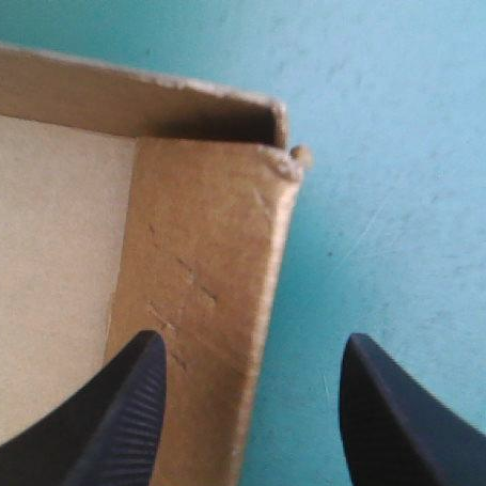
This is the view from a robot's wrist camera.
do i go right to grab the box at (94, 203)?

no

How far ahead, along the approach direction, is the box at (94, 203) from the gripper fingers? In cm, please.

10.7 cm

